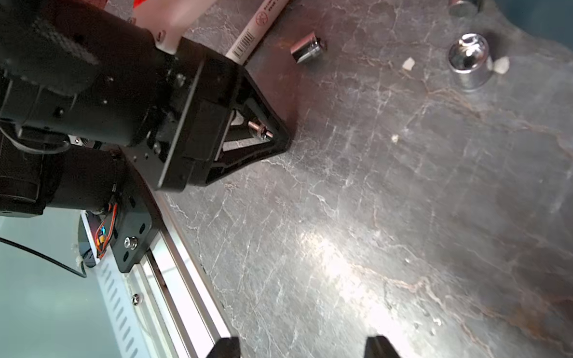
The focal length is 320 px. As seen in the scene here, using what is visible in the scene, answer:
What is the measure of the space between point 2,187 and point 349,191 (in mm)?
272

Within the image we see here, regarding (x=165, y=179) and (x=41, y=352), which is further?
(x=41, y=352)

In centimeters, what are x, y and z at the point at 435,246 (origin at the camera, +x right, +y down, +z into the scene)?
(8.0, 3.4, 17.3)

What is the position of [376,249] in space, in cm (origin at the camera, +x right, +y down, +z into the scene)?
(5.4, 3.9, 19.1)

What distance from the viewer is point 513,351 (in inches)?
5.77

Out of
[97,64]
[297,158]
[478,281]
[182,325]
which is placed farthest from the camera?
[182,325]

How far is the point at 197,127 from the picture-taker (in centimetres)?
15.6

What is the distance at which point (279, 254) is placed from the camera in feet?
0.765

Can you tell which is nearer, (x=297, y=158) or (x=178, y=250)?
(x=297, y=158)

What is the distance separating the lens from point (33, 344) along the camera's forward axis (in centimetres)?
45.1

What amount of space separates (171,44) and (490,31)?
0.553 ft

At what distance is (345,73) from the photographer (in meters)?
0.224

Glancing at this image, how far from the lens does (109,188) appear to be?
350mm

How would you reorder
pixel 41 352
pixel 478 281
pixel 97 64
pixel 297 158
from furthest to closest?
pixel 41 352 → pixel 297 158 → pixel 478 281 → pixel 97 64

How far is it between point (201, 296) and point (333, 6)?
0.779ft

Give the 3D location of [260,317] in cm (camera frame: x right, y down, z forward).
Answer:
(-1.8, 9.1, 23.4)

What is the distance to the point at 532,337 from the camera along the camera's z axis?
14.3 cm

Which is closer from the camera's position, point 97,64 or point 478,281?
point 97,64

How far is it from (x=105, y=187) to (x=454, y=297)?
13.19 inches

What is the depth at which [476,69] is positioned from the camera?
0.161m

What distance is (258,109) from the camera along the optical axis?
0.678 feet

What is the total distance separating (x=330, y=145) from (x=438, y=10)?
10.0 centimetres

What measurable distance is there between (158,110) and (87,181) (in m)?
0.219
